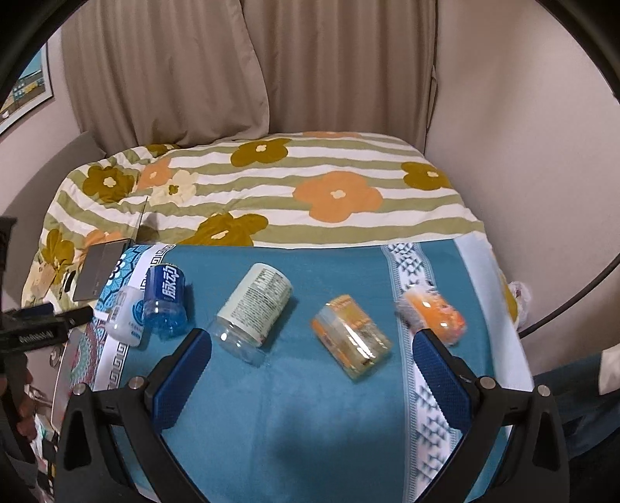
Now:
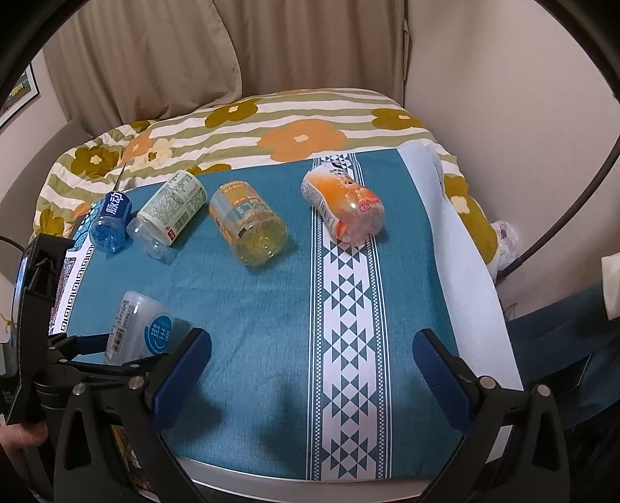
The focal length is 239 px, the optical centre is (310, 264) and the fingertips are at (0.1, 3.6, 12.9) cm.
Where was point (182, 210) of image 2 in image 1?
[274, 314]
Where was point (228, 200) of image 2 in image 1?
[343, 322]
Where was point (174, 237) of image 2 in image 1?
[264, 340]
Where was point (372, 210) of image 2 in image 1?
[461, 331]
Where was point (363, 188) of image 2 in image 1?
[453, 309]
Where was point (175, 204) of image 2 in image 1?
[268, 309]
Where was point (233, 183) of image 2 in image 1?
[341, 299]
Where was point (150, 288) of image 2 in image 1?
[238, 388]
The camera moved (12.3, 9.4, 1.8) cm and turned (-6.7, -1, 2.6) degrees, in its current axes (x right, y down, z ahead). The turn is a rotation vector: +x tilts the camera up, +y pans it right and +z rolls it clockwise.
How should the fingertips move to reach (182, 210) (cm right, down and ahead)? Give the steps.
Match in image 1: (274, 314)
Lens distortion: too large to triangulate
Depth ≈ 25.9 cm
Right of the camera ≈ -15.8 cm
Down from the camera ≈ -6.6 cm
From the fingertips = (right, down, depth) - fingertips = (-15.8, -6.6, 25.9) - (0.1, 3.6, 12.9) = (-15.9, -10.2, 13.0) cm
Between the fingers? no
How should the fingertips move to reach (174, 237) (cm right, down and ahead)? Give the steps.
Match in image 1: (264, 340)
Lens distortion: too large to triangulate
Depth ≈ 26.5 cm
Right of the camera ≈ -17.2 cm
Down from the camera ≈ -3.3 cm
From the fingertips = (right, down, depth) - fingertips = (-17.2, -3.3, 26.5) - (0.1, 3.6, 12.9) = (-17.3, -6.9, 13.6) cm
Between the fingers? no
